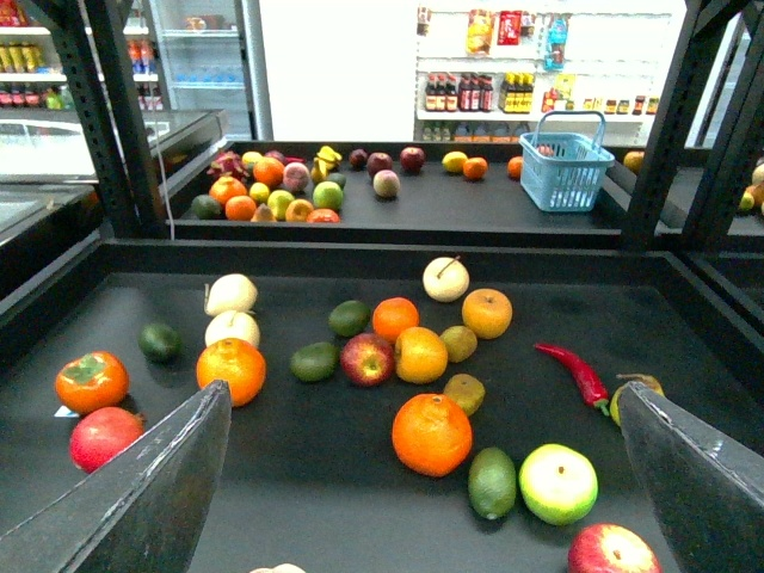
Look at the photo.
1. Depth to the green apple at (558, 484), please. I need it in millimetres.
Its depth is about 526 mm.
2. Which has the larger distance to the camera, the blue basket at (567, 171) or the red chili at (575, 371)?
The blue basket lies farther out.
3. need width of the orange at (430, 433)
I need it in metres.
0.098 m
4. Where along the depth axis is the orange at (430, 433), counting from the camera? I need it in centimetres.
That's 56.3 cm.
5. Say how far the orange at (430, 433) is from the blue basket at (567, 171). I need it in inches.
Approximately 39.4 in.
